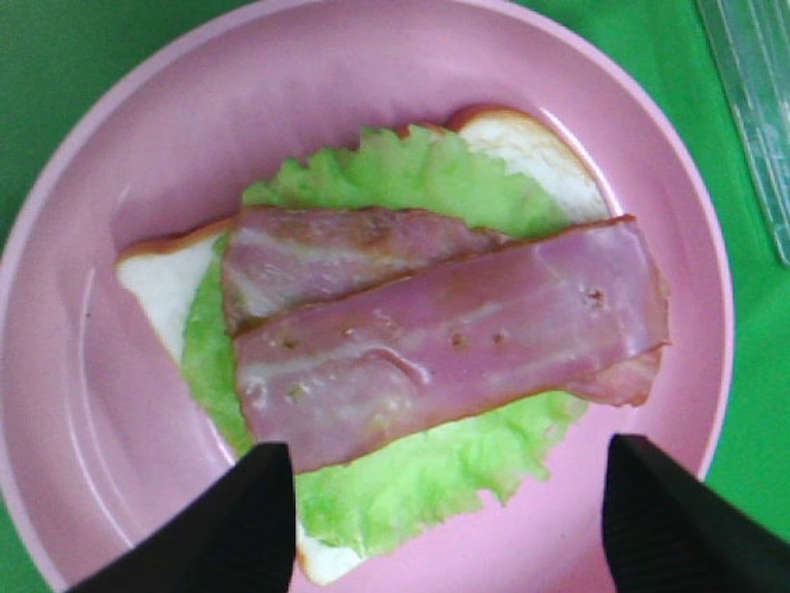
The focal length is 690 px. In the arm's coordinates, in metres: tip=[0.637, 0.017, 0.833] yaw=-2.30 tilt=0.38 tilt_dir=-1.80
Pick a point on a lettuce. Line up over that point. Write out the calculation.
Lettuce: pixel (378, 501)
Going straight down, the gripper lands at: (356, 377)
Offset right in the image ≈ 0.008 m
Offset up in the image ≈ -0.039 m
Image right, in the arm's axes = (cos(yaw), sin(yaw)) = (cos(-2.30), sin(-2.30)) = (-0.666, -0.746)
Image up, in the arm's axes = (-sin(yaw), cos(yaw)) = (0.746, -0.666)
Move = offset right × image right + offset up × image up = 0.008 × (-0.666, -0.746) + (-0.039) × (0.746, -0.666) = (-0.034, 0.020) m
Target = tip + move = (0.637, 0.017) + (-0.034, 0.020) = (0.603, 0.037) m
Length of the move = √((-0.034)² + 0.020²) = 0.039 m
Lined up before the move (within 0.02 m)? 0.039 ≥ 0.02, so no
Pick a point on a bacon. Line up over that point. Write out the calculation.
Bacon: pixel (462, 337)
Going straight down, the gripper lands at: (356, 377)
Offset right in the image ≈ 0.029 m
Offset up in the image ≈ 0.010 m
Image right, in the arm's axes = (cos(yaw), sin(yaw)) = (cos(-2.30), sin(-2.30)) = (-0.666, -0.746)
Image up, in the arm's axes = (-sin(yaw), cos(yaw)) = (0.746, -0.666)
Move = offset right × image right + offset up × image up = 0.029 × (-0.666, -0.746) + 0.010 × (0.746, -0.666) = (-0.012, -0.028) m
Target = tip + move = (0.637, 0.017) + (-0.012, -0.028) = (0.625, -0.011) m
Length of the move = √((-0.012)² + (-0.028)²) = 0.030 m
Lined up before the move (within 0.02 m)? 0.030 ≥ 0.02, so no
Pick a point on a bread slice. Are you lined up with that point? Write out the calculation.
Bread slice: pixel (163, 269)
Going straight down, the gripper lands at: (356, 377)
Offset right in the image ≈ -0.047 m
Offset up in the image ≈ 0.028 m
Image right, in the arm's axes = (cos(yaw), sin(yaw)) = (cos(-2.30), sin(-2.30)) = (-0.666, -0.746)
Image up, in the arm's axes = (-sin(yaw), cos(yaw)) = (0.746, -0.666)
Move = offset right × image right + offset up × image up = -0.047 × (-0.666, -0.746) + 0.028 × (0.746, -0.666) = (0.052, 0.016) m
Target = tip + move = (0.637, 0.017) + (0.052, 0.016) = (0.689, 0.033) m
Length of the move = √(0.052² + 0.016²) = 0.054 m
Lined up (within 0.02 m)? 0.054 ≥ 0.02, so no
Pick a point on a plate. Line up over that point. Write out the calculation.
Plate: pixel (107, 445)
Going straight down, the gripper lands at: (356, 377)
Offset right in the image ≈ -0.063 m
Offset up in the image ≈ -0.021 m
Image right, in the arm's axes = (cos(yaw), sin(yaw)) = (cos(-2.30), sin(-2.30)) = (-0.666, -0.746)
Image up, in the arm's axes = (-sin(yaw), cos(yaw)) = (0.746, -0.666)
Move = offset right × image right + offset up × image up = -0.063 × (-0.666, -0.746) + (-0.021) × (0.746, -0.666) = (0.026, 0.061) m
Target = tip + move = (0.637, 0.017) + (0.026, 0.061) = (0.663, 0.078) m
Length of the move = √(0.026² + 0.061²) = 0.066 m
Lined up before the move (within 0.02 m)? 0.066 ≥ 0.02, so no
